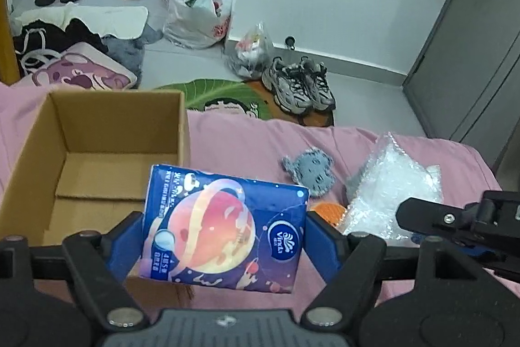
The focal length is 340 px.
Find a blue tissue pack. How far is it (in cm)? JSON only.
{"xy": [211, 230], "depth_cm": 12.8}
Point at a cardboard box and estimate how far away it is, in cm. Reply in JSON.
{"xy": [90, 152], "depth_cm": 38.8}
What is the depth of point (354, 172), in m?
0.439
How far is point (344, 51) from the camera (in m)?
1.447
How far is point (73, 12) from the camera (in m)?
1.459
